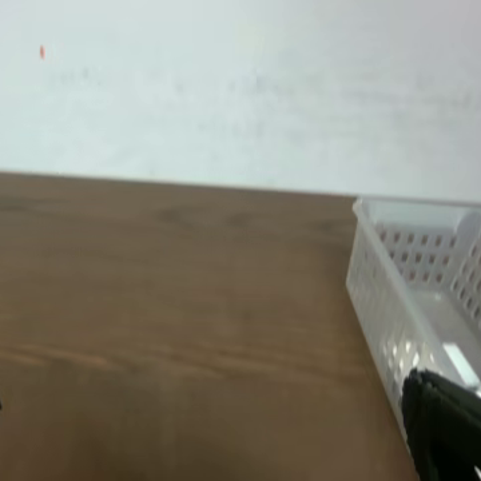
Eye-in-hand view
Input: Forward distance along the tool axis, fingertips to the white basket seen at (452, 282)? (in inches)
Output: 11.2 in
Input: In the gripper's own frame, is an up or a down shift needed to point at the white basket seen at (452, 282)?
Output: down
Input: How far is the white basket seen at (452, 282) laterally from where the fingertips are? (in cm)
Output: 24.8 cm to the right
